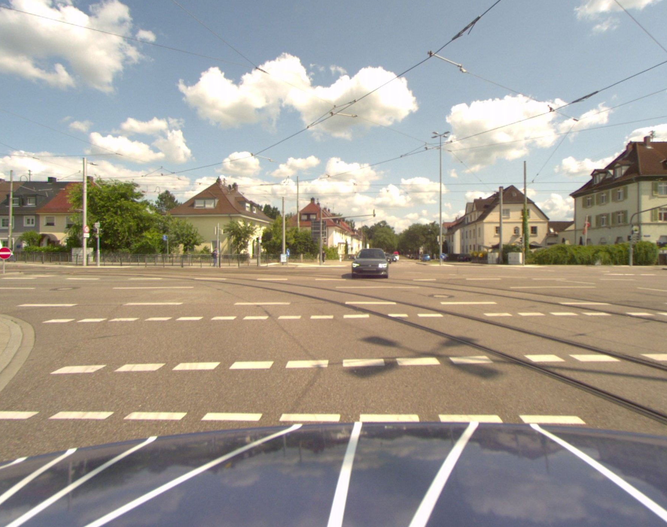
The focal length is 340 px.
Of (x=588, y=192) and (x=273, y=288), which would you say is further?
(x=588, y=192)

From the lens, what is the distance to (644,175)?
36118 mm

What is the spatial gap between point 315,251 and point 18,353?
142ft

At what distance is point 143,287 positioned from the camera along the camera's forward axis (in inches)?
567

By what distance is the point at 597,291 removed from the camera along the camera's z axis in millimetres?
11287

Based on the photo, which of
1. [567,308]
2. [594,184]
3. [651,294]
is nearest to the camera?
[567,308]

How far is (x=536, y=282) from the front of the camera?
14.3 m

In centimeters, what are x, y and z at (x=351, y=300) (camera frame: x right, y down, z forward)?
(58, 109, 1031)

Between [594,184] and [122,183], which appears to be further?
[594,184]

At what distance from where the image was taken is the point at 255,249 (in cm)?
5054

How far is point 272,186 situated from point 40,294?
1137cm

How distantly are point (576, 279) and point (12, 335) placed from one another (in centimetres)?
1943

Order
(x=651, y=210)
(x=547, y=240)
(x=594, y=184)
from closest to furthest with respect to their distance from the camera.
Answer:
(x=651, y=210) → (x=594, y=184) → (x=547, y=240)

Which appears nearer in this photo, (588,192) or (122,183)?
(122,183)

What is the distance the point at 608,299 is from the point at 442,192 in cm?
2803

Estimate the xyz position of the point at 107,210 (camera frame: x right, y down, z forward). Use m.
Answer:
(-25.76, -6.15, 41.29)

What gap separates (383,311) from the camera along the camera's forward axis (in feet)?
27.5

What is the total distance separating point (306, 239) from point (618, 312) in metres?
41.0

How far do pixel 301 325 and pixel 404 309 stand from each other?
289 centimetres

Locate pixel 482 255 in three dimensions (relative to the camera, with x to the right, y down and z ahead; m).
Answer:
(21.57, -1.18, 47.63)

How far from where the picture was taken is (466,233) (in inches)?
2821

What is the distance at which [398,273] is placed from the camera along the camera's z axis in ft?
68.9

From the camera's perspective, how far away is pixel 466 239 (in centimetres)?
7147
